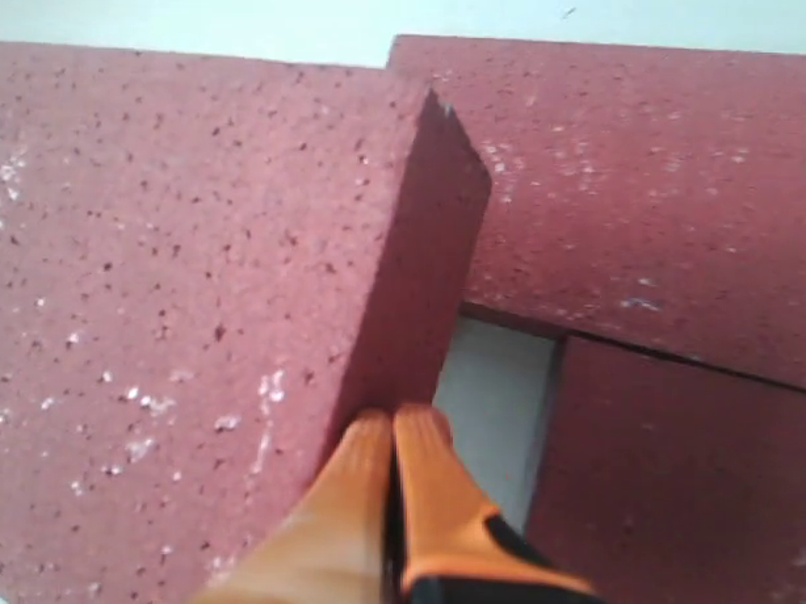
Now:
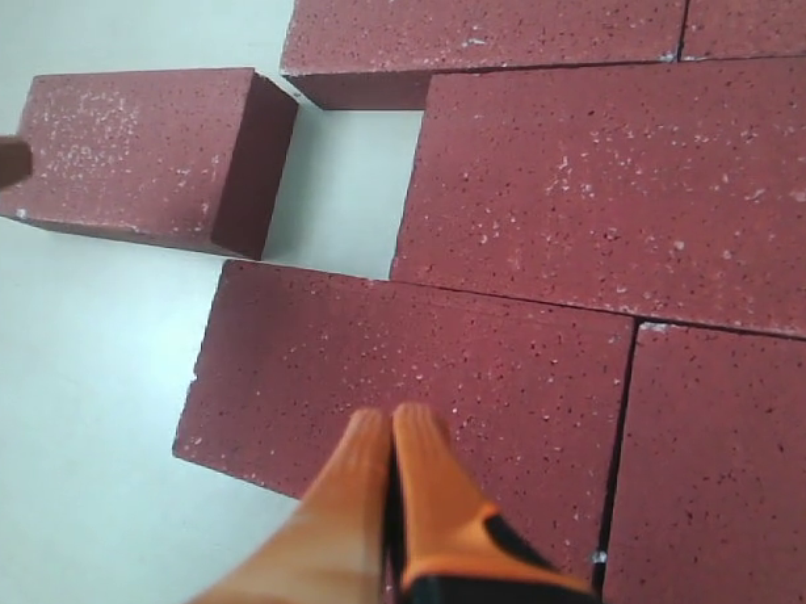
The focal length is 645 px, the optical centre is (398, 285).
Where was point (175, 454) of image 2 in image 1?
out of view
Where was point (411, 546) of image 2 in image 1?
on the gripper
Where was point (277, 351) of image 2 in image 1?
out of view
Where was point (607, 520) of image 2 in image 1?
out of view
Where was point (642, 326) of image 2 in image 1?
out of view
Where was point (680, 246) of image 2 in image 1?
out of view
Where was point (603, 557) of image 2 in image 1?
out of view
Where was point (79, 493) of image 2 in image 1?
out of view
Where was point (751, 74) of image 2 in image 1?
out of view
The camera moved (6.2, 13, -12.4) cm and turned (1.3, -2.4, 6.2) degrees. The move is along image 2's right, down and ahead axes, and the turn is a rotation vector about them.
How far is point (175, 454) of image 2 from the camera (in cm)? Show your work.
In image 1: out of view, so can't triangulate
Depth by eye ~ 38.2 cm
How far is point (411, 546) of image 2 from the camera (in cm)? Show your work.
In image 1: it moves with the camera, so can't triangulate
Depth by eye ~ 7.5 cm
